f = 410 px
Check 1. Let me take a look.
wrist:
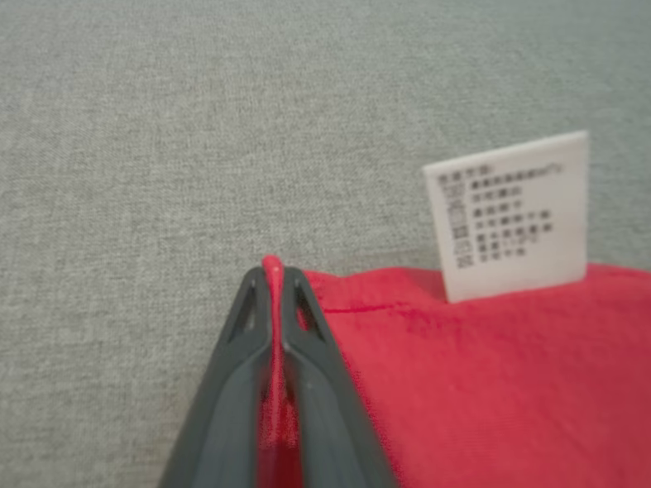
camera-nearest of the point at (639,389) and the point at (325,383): the point at (325,383)
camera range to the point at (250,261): 107 mm
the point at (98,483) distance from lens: 78 mm
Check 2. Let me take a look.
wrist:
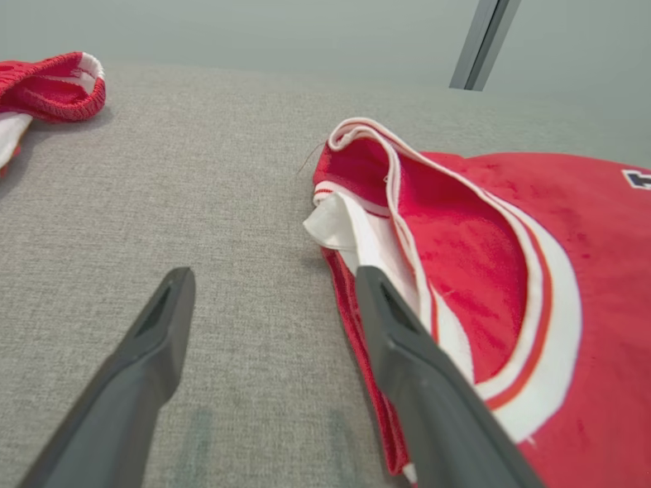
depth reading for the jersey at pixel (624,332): 148 mm
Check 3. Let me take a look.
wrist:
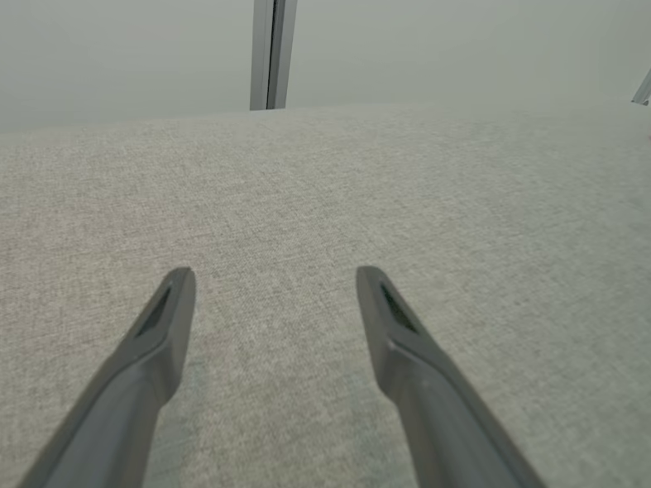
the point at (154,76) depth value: 492 mm
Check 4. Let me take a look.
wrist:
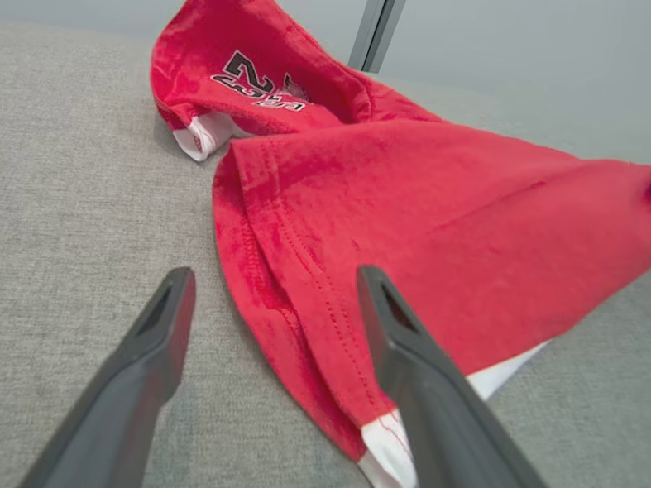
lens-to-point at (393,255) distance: 173 mm
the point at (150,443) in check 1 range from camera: 83 mm
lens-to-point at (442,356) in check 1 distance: 95 mm
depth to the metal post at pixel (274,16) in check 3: 539 mm
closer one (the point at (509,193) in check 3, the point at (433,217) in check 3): the point at (433,217) in check 3
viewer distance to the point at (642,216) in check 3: 243 mm
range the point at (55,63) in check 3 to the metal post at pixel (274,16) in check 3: 284 mm
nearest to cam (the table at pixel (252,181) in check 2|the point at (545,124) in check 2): the table at pixel (252,181) in check 2
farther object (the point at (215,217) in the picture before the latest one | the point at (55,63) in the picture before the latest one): the point at (55,63) in the picture before the latest one
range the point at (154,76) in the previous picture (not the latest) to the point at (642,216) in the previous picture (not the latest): 506 mm
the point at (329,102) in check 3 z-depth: 658 mm
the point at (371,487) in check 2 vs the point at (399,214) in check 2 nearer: the point at (371,487) in check 2
